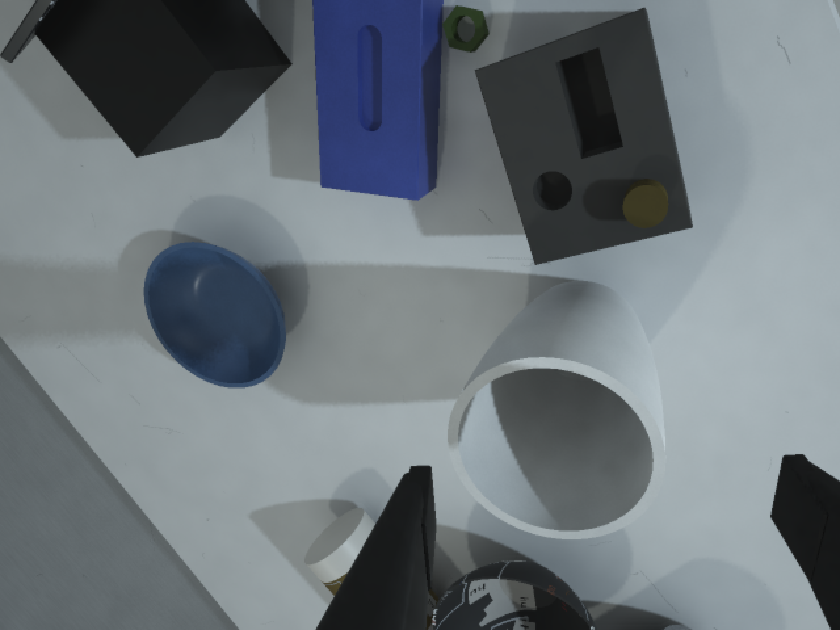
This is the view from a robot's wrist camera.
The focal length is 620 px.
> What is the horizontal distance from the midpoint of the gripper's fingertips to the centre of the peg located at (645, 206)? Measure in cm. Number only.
5.1
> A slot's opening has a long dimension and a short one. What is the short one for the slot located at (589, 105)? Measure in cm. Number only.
1.6
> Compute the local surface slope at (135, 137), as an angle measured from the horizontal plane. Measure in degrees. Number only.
0
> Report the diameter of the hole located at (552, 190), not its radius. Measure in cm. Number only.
1.5
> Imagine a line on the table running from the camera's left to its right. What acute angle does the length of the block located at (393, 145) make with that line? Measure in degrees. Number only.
88
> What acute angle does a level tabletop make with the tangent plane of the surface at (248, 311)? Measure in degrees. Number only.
0
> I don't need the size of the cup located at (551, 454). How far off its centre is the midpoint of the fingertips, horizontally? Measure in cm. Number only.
3.5
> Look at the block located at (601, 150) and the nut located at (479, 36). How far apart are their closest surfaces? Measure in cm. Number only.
1.2
